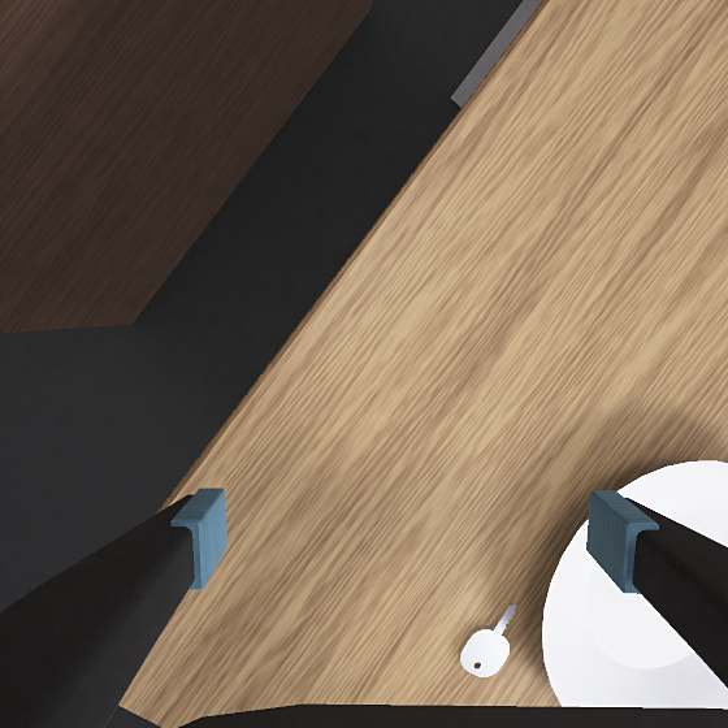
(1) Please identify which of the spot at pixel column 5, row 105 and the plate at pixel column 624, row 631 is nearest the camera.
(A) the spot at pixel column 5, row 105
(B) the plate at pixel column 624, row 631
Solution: B
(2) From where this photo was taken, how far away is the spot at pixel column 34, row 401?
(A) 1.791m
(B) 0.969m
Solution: B
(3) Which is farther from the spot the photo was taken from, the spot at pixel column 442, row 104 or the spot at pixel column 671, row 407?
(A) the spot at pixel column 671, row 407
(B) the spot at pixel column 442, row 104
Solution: B
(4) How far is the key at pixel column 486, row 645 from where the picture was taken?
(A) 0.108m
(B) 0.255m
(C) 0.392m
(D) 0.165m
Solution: B
